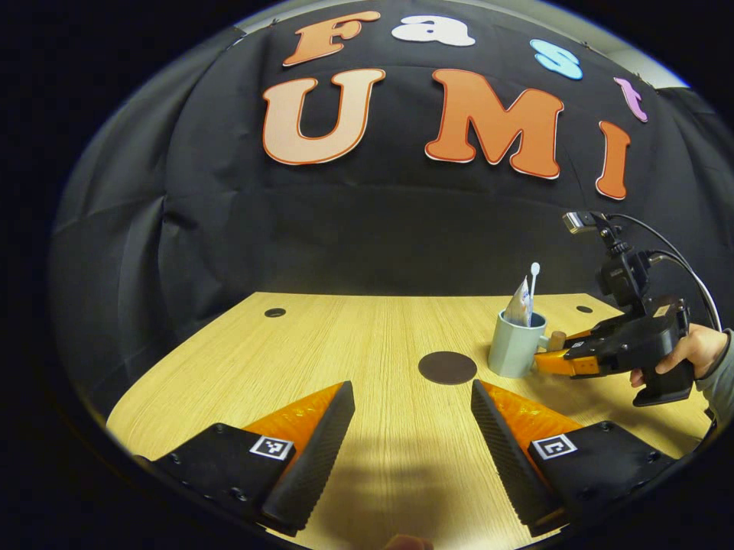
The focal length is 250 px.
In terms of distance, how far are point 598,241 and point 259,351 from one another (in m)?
1.015

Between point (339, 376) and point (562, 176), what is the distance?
769 millimetres

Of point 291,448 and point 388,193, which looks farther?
point 388,193

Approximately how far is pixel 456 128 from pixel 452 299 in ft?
1.687

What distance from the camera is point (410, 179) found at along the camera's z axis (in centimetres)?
53.2

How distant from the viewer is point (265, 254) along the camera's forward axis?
25.79 inches

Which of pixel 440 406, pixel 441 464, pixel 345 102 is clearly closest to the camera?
pixel 441 464

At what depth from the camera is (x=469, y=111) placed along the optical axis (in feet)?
1.395

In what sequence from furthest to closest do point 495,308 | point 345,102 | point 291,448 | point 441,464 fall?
point 495,308 > point 345,102 > point 441,464 > point 291,448

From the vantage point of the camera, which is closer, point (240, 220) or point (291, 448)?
point (291, 448)

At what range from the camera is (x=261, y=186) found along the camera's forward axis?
1.854ft

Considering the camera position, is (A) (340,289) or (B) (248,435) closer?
(B) (248,435)

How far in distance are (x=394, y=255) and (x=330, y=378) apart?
15.47 inches

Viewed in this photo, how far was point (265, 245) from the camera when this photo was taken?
2.105 ft

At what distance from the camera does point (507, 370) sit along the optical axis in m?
0.311

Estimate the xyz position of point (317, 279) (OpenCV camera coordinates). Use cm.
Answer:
(-14.0, 1.3, 68.1)

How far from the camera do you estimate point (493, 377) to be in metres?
0.320

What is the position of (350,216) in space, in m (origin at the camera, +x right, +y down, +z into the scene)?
(-0.044, -0.163, 0.591)

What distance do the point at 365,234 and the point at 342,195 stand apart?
0.127 meters

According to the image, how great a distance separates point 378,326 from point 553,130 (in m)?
0.748

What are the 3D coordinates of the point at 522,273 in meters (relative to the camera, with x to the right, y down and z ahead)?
(0.458, -0.008, 0.621)

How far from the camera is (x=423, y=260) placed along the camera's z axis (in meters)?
0.631

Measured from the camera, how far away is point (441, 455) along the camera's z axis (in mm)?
191
